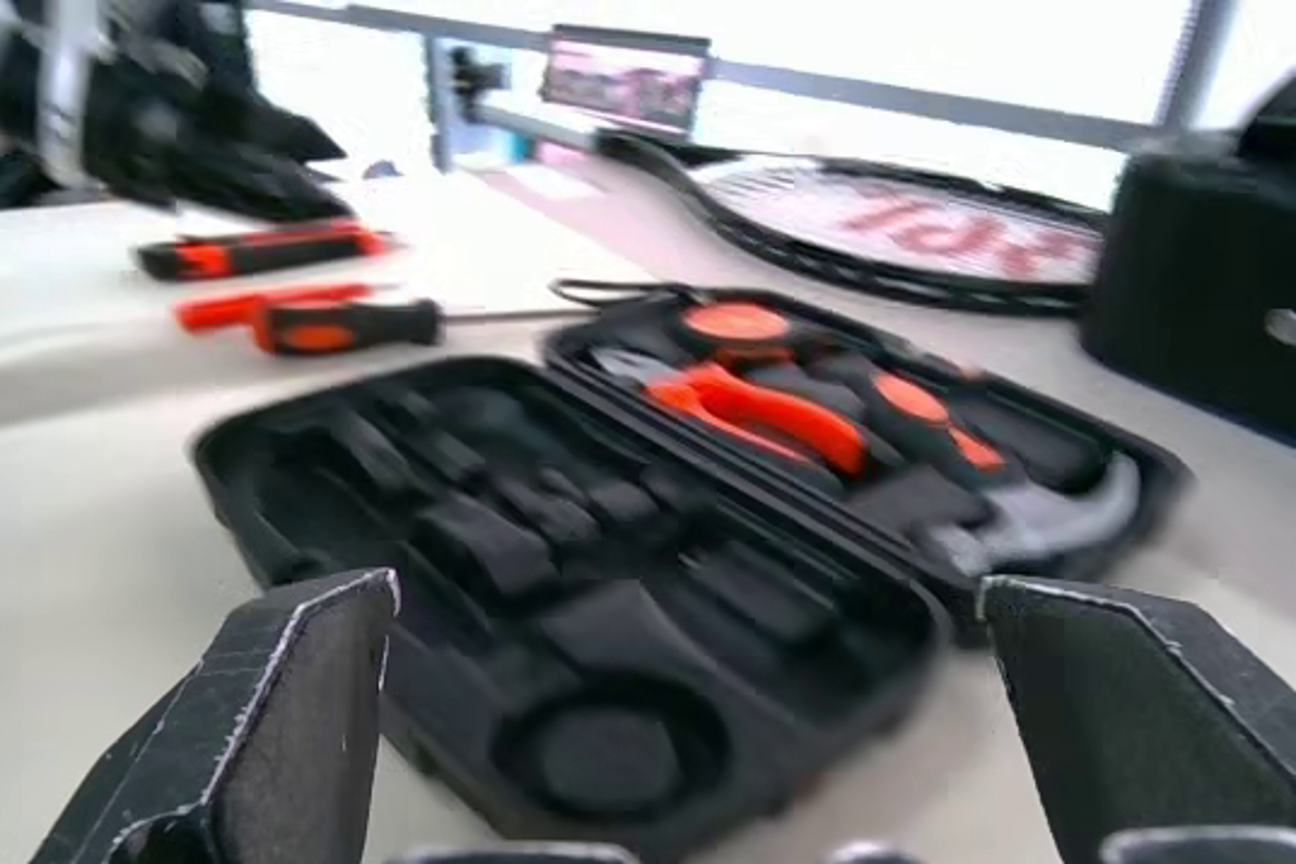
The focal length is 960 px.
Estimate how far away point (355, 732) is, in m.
0.09
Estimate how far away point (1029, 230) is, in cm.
66.7
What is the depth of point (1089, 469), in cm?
35.8
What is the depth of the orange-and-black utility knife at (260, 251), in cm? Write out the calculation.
True size ≈ 14.7 cm
Endpoints: (139, 265), (386, 237)
Apparent size = √((386 - 139)² + (265 - 237)²) = 249 px
Distance from the camera = focal length × true size / apparent size = 960 × 14.7 / 249 = 56.7 cm
